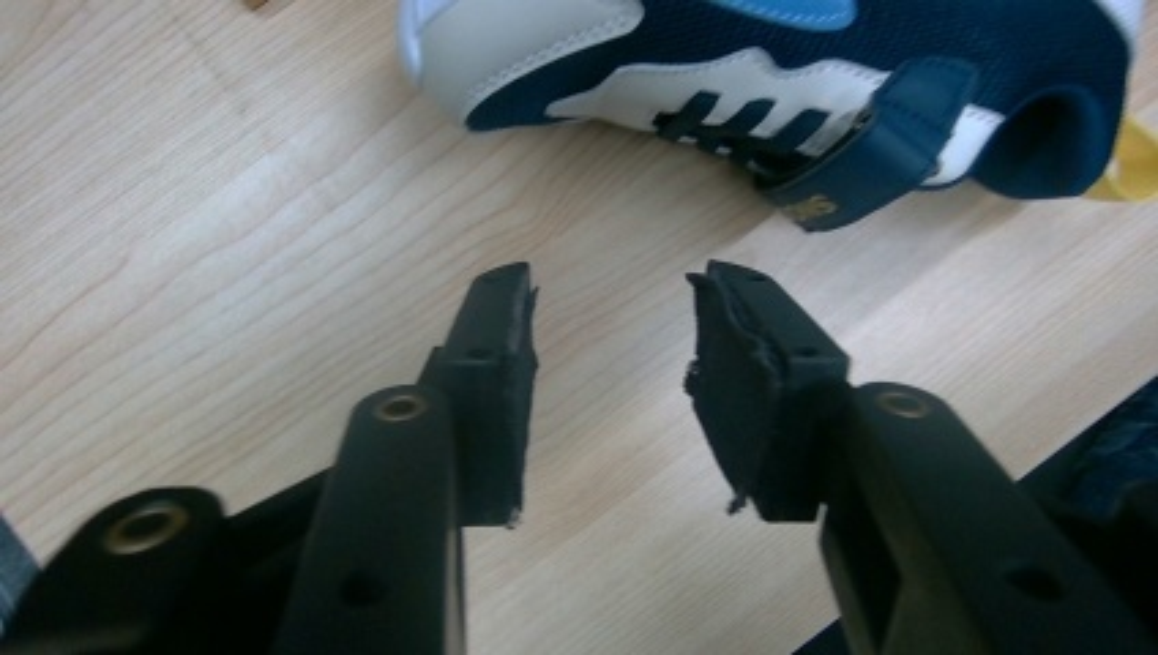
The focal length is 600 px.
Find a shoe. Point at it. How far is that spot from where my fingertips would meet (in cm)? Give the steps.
Where the fingertips would meet: at (605, 302), depth ≈ 10.8 cm
Shoe: at (869, 102), depth ≈ 15.3 cm
Ahead = object depth − fingertip depth = 15.3 − 10.8 = 4.5 cm
Right of the fingertips ≈ 7.1 cm
Down from the fingertips ≈ -5.4 cm
Straight-line distance = √(ahead² + right² + down²) = √(4.5² + 7.1² + (-5.4)²) = 10.0 cm
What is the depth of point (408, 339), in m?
0.214
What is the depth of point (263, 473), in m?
0.212
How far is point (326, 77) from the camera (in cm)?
21.3
